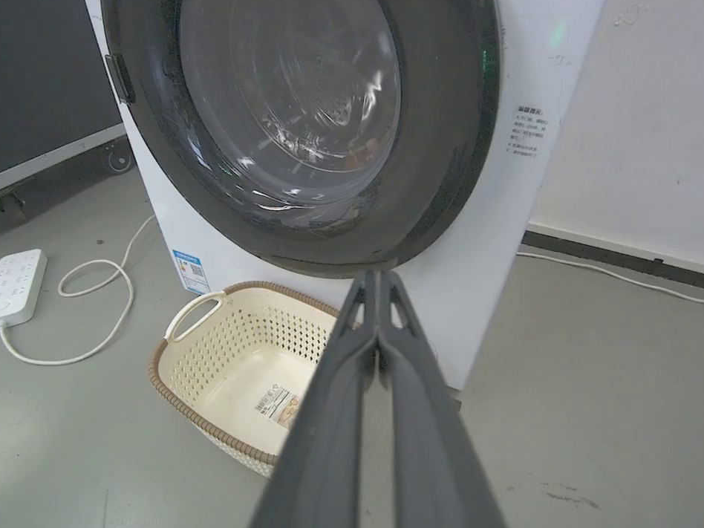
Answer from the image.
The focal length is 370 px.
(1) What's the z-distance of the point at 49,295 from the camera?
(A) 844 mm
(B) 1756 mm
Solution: A
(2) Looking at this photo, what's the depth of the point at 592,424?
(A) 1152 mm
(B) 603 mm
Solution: B
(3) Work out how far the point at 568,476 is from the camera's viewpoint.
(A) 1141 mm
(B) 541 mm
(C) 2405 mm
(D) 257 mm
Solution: B
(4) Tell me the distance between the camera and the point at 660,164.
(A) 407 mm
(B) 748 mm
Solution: B
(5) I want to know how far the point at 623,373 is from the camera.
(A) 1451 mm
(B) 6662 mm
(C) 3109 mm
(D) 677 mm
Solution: D
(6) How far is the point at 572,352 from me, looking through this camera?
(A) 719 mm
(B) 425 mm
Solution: A
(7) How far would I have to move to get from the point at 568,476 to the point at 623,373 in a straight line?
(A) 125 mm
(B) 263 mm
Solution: B
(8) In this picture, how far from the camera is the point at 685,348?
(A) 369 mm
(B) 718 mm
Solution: B
